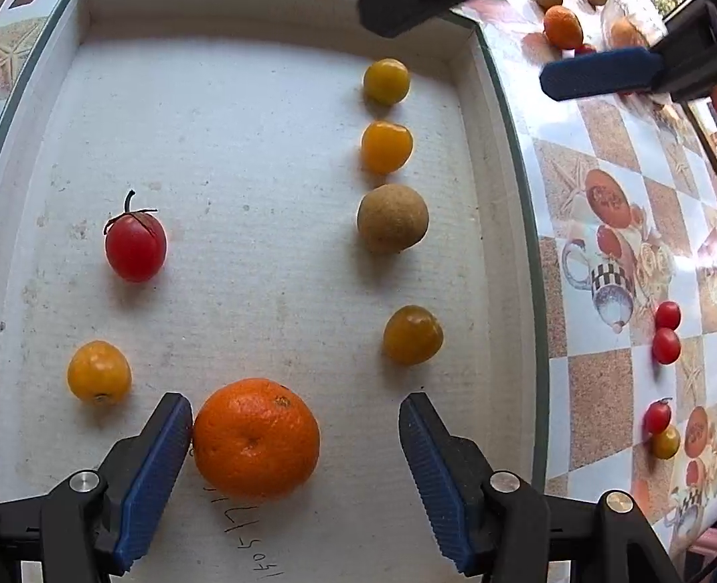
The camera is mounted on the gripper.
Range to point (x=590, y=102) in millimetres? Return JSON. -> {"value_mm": 260}
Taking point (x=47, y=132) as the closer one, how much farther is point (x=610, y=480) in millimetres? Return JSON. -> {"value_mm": 63}
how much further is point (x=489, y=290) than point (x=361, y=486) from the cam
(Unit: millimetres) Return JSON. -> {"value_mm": 37}
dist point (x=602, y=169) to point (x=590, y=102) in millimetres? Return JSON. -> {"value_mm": 64}
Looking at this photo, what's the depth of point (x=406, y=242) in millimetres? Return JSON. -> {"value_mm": 151}
